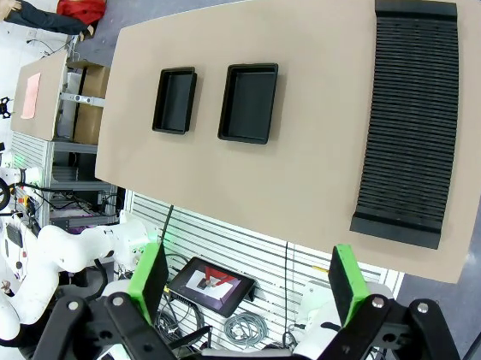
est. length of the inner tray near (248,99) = 19.0 cm
